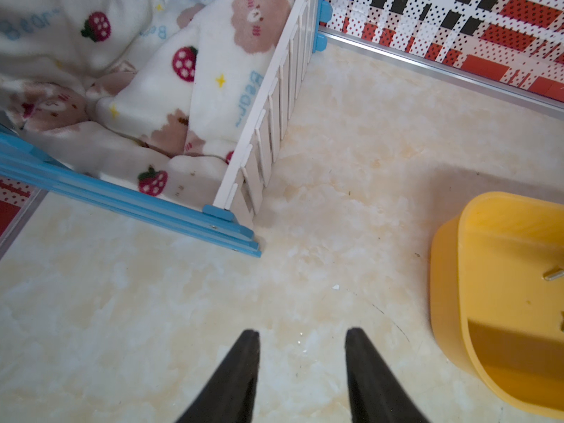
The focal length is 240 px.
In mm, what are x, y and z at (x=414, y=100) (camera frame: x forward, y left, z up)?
(321, -189, 147)

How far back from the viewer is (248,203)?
22.6 cm

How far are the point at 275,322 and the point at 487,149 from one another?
0.34 metres

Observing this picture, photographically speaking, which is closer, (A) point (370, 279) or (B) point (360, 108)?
(A) point (370, 279)

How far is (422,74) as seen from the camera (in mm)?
336

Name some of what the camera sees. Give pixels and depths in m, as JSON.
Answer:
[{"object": "storage box", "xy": [448, 292], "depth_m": 0.198}, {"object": "printed plush blanket", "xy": [177, 91], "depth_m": 0.242}]

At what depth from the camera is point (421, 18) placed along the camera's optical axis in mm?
340

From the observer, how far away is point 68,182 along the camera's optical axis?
181 millimetres

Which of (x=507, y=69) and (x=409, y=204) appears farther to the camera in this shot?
(x=507, y=69)

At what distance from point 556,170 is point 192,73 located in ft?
1.53

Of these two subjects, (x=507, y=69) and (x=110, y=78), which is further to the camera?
(x=507, y=69)

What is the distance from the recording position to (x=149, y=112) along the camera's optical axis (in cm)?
24.7

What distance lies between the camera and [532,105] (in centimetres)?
32.5

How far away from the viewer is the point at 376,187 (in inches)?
11.06

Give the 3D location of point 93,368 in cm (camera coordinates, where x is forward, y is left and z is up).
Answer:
(22.6, 16.6, -13.0)

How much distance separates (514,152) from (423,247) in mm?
198

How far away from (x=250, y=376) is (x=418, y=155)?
1.009 feet

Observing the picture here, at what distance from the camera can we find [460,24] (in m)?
0.33
